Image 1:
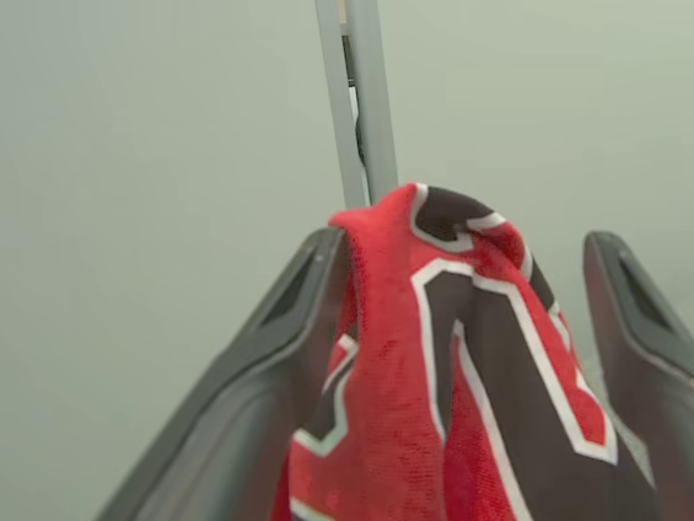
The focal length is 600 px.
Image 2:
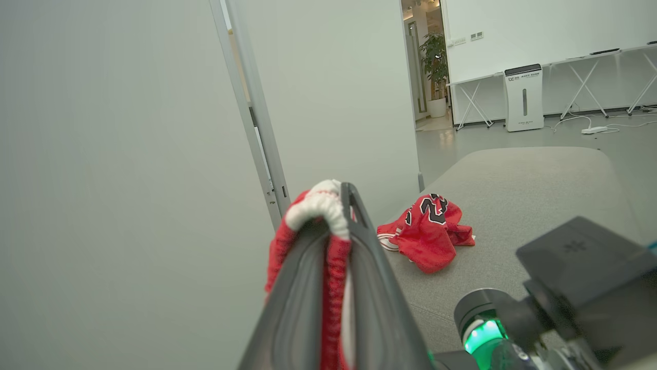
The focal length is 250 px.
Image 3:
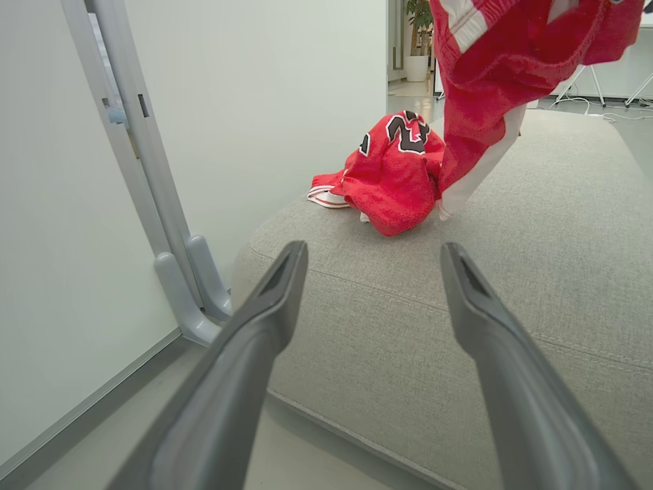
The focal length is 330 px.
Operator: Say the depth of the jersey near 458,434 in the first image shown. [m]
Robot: 0.097 m
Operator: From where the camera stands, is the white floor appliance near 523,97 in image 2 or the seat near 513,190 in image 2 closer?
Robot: the seat
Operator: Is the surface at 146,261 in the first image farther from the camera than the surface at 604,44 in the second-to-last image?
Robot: no
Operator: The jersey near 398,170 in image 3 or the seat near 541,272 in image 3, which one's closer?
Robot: the seat
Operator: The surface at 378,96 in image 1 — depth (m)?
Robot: 0.734 m
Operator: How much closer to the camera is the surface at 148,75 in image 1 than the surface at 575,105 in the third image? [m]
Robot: 2.223 m
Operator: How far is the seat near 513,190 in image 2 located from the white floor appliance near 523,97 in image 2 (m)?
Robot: 2.884 m
